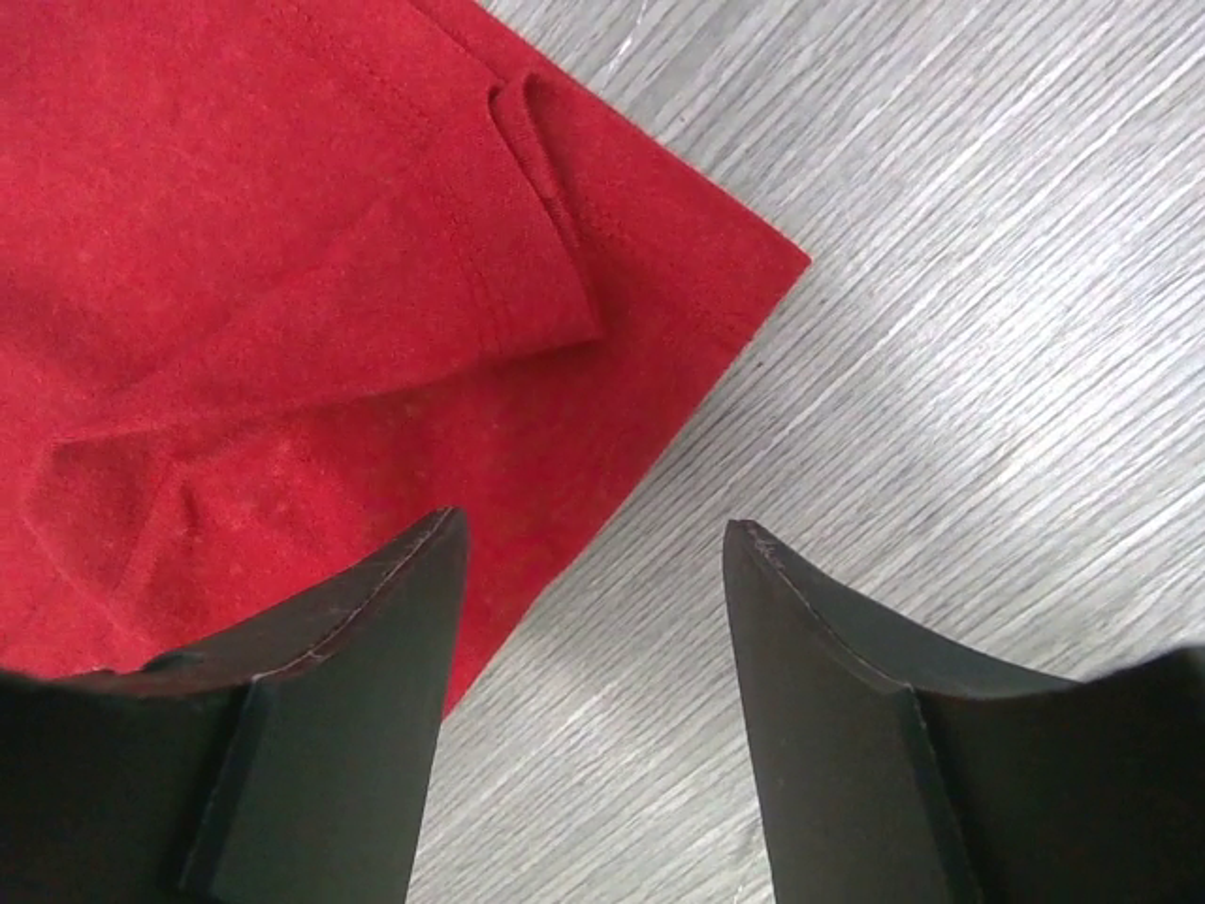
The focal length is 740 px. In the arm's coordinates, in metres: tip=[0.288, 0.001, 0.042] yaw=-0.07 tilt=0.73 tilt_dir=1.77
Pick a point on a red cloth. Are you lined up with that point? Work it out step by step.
Red cloth: at (349, 274)
Going straight down, the gripper lands at: (618, 508)
Offset right in the image ~ -0.065 m
Offset up in the image ~ 0.054 m
Image right, in the arm's axes = (cos(yaw), sin(yaw)) = (cos(-0.07), sin(-0.07)) = (0.998, -0.070)
Image up, in the arm's axes = (-sin(yaw), cos(yaw)) = (0.070, 0.998)
Move = offset right * image right + offset up * image up = -0.065 * (0.998, -0.070) + 0.054 * (0.070, 0.998) = (-0.061, 0.058) m
New position = tip + move = (0.288, 0.001) + (-0.061, 0.058) = (0.227, 0.059) m
Length of the move = sqrt((-0.061)**2 + 0.058**2) = 0.084 m
Lined up (within 0.02 m)? 0.084 >= 0.02, so no
